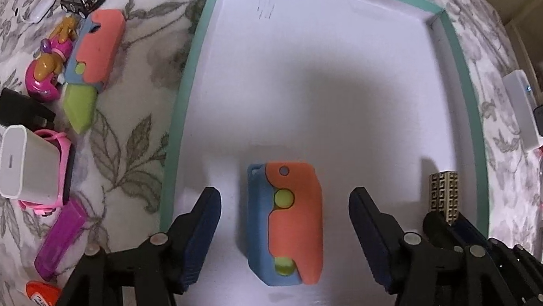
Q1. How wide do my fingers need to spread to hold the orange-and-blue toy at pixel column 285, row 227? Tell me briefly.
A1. The width of the orange-and-blue toy at pixel column 285, row 227 is 1.6 inches.

